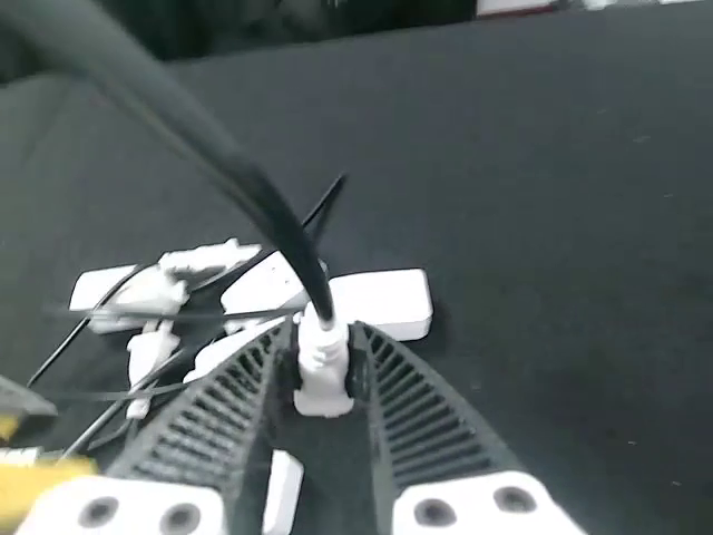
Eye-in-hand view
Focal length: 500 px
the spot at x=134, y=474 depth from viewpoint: 8 centimeters
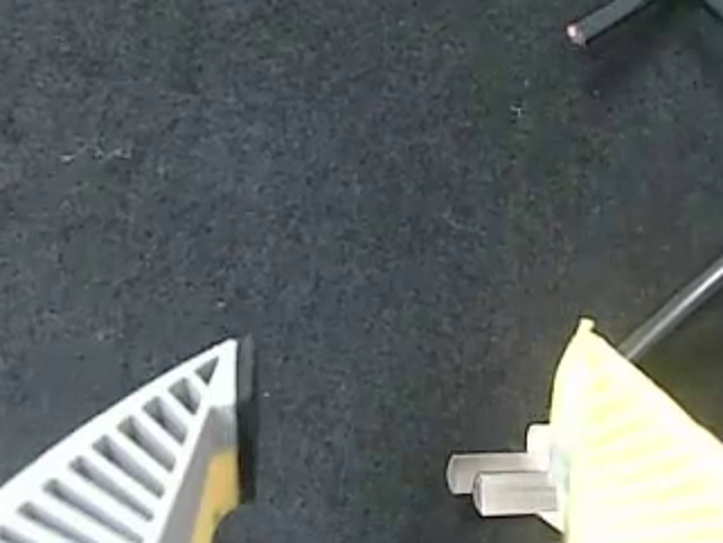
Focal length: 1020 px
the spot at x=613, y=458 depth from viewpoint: 11 centimeters
